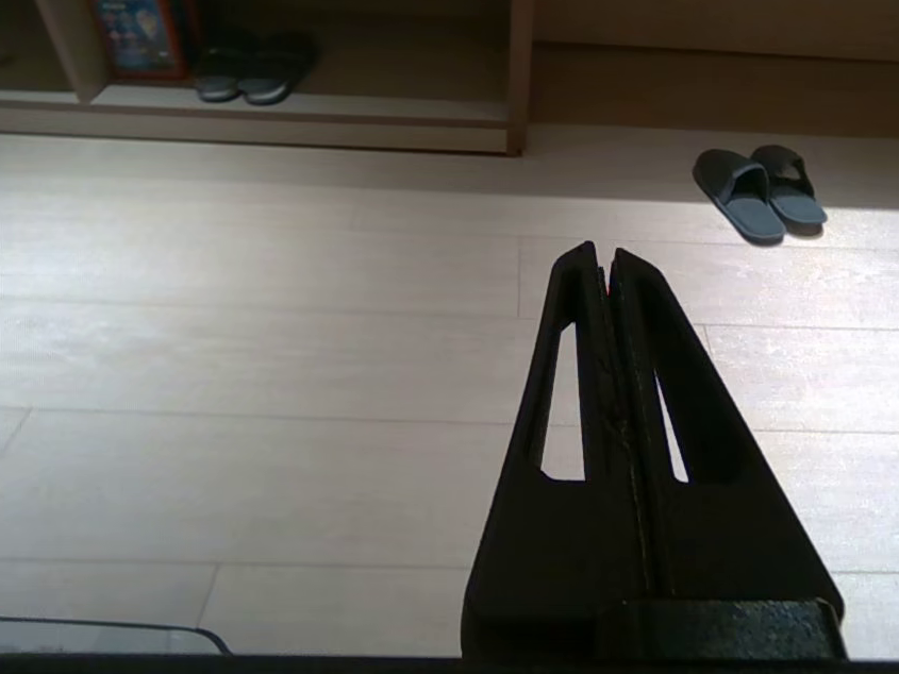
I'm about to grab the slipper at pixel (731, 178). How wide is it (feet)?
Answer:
0.4 feet
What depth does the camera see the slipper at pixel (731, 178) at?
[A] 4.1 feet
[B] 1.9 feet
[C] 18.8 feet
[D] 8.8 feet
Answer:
[A]
